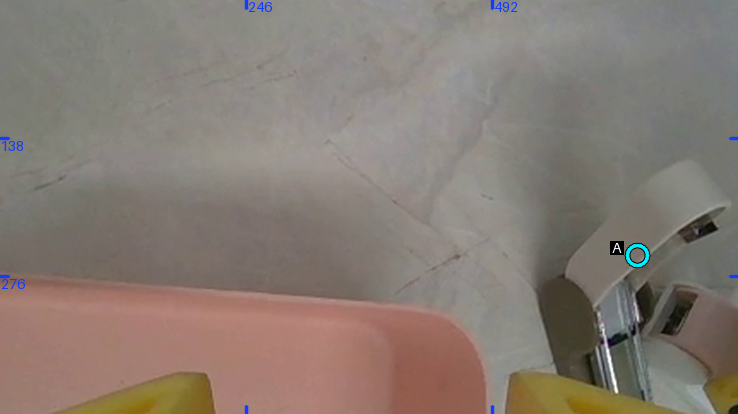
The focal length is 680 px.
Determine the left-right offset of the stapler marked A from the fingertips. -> About 3.1 inches to the right.
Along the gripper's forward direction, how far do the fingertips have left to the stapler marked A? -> It's 3.5 inches.
